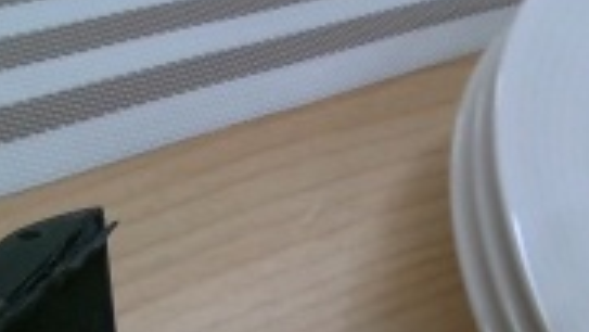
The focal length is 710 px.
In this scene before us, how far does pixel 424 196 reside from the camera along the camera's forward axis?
0.637ft

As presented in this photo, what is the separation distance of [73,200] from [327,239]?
62 mm

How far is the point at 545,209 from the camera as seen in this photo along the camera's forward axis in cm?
13.3

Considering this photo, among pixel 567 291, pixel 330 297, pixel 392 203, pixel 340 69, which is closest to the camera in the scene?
pixel 567 291

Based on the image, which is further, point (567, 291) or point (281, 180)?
point (281, 180)

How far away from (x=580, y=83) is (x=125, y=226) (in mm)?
112

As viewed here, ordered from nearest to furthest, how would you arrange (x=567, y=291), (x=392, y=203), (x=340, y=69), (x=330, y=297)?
1. (x=567, y=291)
2. (x=330, y=297)
3. (x=392, y=203)
4. (x=340, y=69)

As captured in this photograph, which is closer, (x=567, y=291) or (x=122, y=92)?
(x=567, y=291)

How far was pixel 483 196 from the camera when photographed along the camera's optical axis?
0.454 ft

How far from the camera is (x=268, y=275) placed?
6.74 inches

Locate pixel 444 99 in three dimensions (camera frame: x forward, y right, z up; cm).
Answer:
(21.7, 4.7, 2.1)

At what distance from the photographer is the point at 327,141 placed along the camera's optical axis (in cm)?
19.8

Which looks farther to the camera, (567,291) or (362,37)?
(362,37)

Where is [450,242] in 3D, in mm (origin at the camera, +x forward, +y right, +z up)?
(187, 42, -21)

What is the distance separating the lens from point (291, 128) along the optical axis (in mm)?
199

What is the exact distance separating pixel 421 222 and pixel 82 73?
0.099 meters

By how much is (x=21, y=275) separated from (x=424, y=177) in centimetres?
13.9

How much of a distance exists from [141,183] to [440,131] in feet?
0.290

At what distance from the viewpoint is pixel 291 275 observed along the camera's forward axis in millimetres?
172

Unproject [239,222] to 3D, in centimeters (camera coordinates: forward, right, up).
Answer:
(17.8, -1.3, -1.4)

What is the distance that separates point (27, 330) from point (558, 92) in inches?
4.82

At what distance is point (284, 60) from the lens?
0.697ft

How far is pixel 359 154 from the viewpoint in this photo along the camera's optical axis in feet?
0.650
